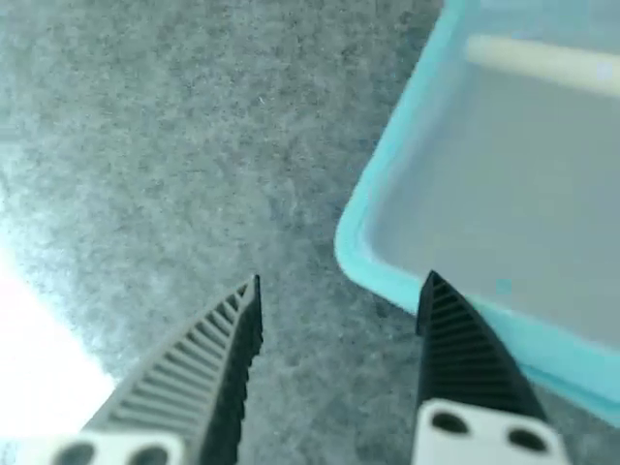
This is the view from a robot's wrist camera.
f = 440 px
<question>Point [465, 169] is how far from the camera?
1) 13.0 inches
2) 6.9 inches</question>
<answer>2)</answer>
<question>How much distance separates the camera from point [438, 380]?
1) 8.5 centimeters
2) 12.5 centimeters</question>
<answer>1)</answer>
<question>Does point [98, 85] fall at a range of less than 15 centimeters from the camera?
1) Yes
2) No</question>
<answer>2)</answer>
